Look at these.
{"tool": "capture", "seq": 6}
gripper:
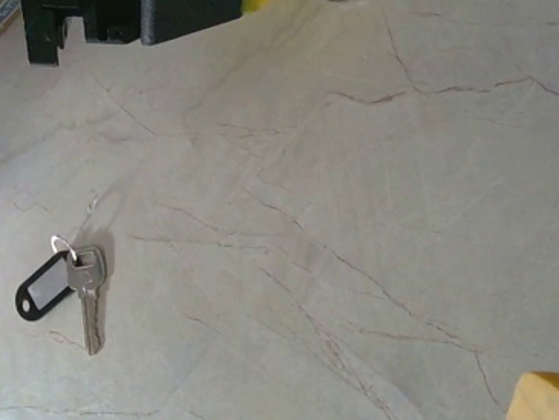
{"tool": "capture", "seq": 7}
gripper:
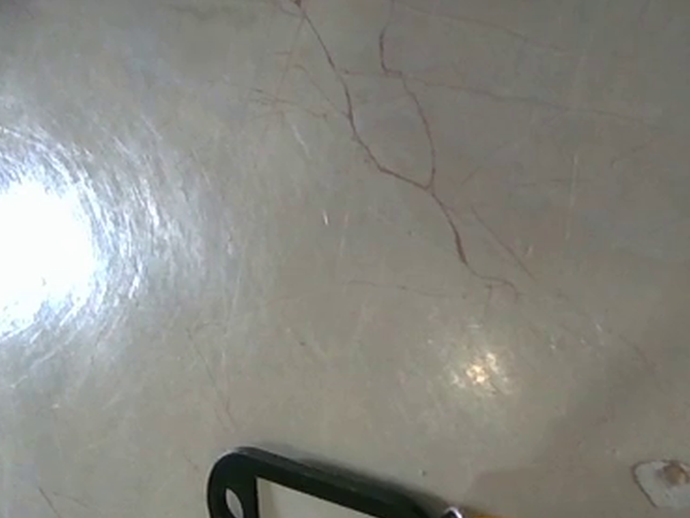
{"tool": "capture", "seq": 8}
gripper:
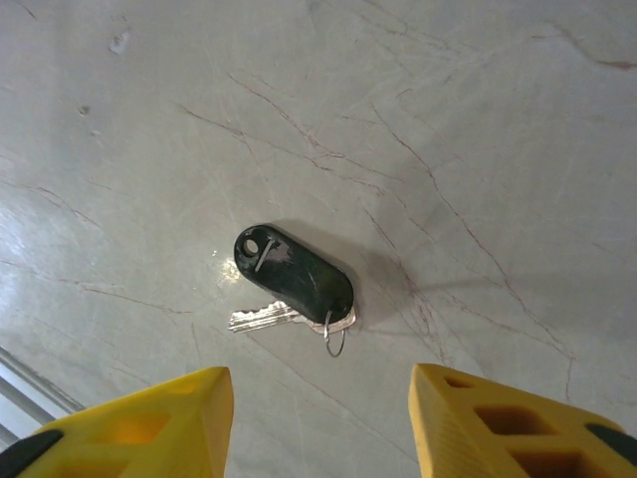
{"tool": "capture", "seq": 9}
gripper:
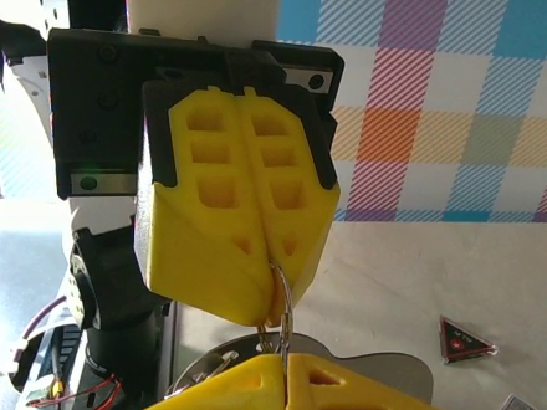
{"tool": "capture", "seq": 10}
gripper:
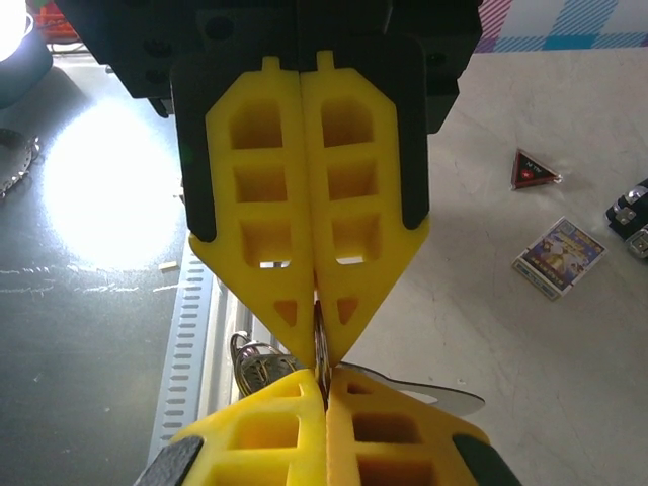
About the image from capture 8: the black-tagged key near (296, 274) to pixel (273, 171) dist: 3.7 centimeters
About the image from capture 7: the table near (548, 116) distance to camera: 9.0 centimeters
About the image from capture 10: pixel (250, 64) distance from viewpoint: 8.0 centimeters
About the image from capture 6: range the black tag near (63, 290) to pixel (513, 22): 23.5 centimeters
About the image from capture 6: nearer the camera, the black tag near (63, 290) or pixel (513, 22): Pixel (513, 22)
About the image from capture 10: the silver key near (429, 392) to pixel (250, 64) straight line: 38.0 centimeters
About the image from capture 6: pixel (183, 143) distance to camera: 27.0 centimeters
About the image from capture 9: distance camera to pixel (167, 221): 11.5 centimeters
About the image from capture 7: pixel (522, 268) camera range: 9.2 centimeters
